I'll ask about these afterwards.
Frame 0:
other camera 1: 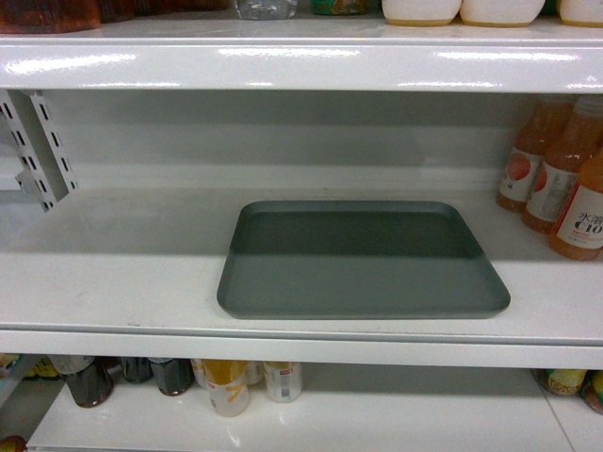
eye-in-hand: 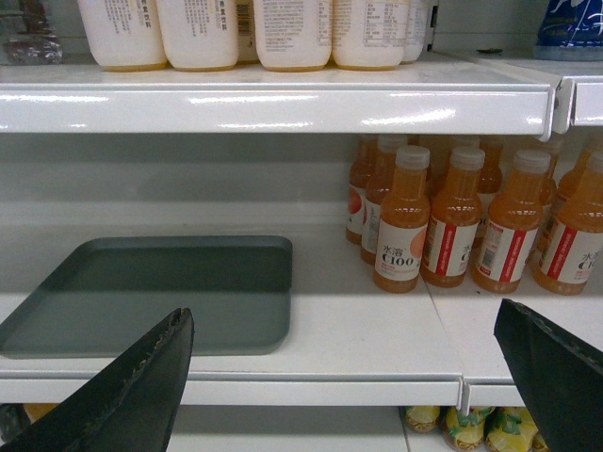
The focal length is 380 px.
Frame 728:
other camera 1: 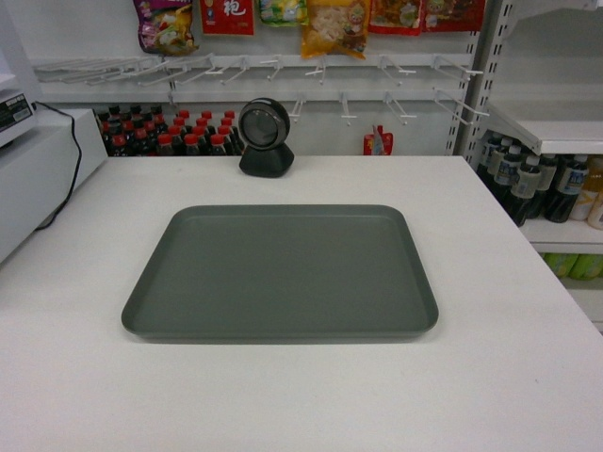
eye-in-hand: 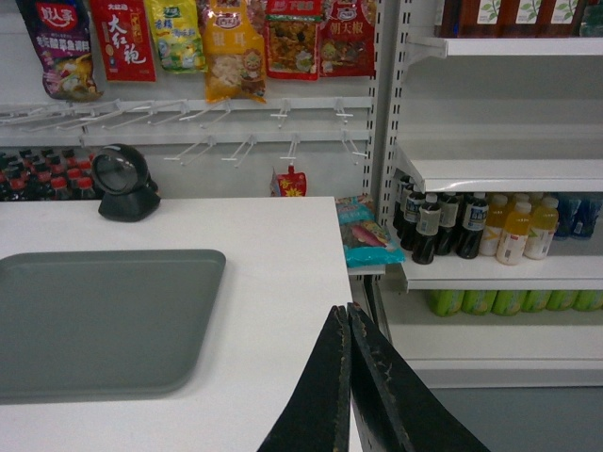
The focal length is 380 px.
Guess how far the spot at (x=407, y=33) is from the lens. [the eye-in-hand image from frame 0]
Approximately 336 mm.

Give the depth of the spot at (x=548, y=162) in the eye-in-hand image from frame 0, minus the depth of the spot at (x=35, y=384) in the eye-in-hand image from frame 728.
71 mm.

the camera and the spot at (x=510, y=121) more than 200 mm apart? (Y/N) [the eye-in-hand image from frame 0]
Y.

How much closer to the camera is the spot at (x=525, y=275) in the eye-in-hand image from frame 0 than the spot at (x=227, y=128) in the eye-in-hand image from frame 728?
577 mm.

